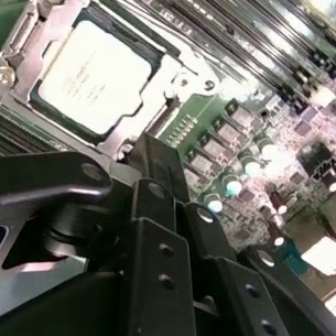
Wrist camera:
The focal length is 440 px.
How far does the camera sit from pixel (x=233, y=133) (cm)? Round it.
22

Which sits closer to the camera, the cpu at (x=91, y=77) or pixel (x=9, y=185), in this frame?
pixel (x=9, y=185)

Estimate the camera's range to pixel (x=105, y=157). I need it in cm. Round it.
22

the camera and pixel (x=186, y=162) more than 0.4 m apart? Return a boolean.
False

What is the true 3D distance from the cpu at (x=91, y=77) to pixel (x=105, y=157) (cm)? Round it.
4

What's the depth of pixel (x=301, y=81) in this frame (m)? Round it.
0.21

